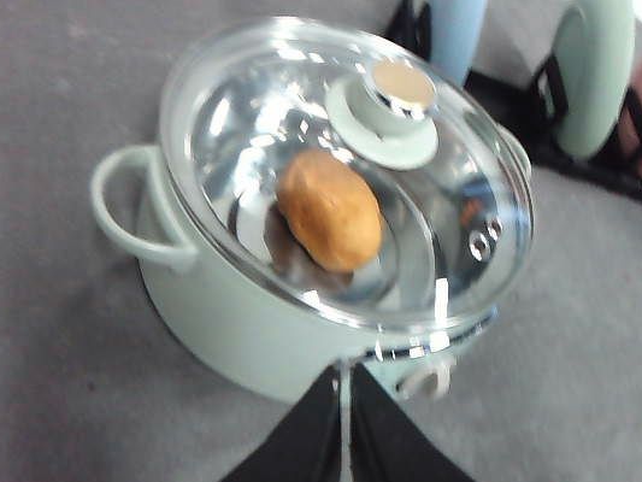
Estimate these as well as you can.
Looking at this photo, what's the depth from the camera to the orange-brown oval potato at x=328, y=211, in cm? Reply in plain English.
The estimated depth of the orange-brown oval potato at x=328, y=211 from the camera is 36.2 centimetres.
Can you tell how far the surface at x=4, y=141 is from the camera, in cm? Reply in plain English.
The picture puts the surface at x=4, y=141 at a depth of 43.0 centimetres.
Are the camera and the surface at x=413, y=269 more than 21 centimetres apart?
yes
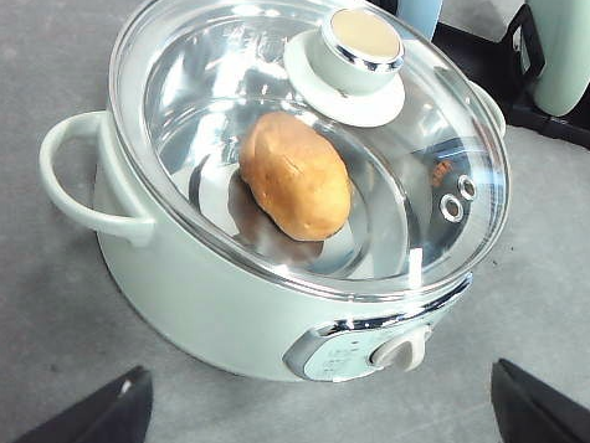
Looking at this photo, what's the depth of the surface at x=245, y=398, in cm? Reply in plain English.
The estimated depth of the surface at x=245, y=398 from the camera is 36.8 centimetres.
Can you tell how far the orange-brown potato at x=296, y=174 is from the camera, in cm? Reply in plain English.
The picture puts the orange-brown potato at x=296, y=174 at a depth of 35.5 centimetres.
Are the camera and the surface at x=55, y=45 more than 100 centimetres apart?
no
